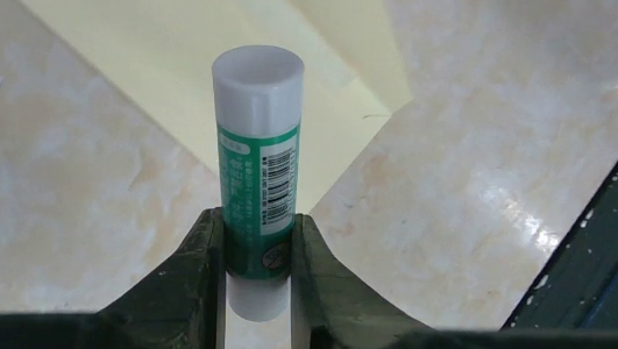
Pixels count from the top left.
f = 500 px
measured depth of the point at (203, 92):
12 inches
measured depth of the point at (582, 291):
18 inches
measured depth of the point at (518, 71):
15 inches
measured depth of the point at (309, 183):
13 inches
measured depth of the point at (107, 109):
11 inches
